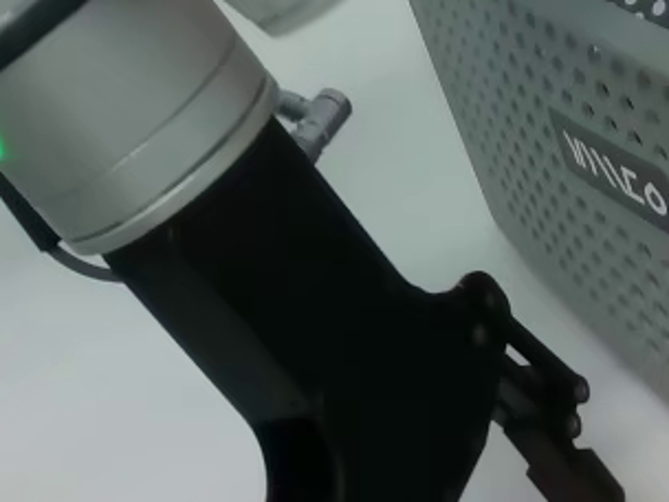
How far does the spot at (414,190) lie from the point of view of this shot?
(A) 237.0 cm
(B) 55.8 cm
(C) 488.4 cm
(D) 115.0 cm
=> (B) 55.8 cm
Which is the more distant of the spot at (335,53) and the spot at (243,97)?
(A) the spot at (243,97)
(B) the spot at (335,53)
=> (B) the spot at (335,53)
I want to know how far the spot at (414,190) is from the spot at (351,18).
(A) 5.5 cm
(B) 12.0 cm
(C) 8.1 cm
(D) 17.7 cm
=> (D) 17.7 cm
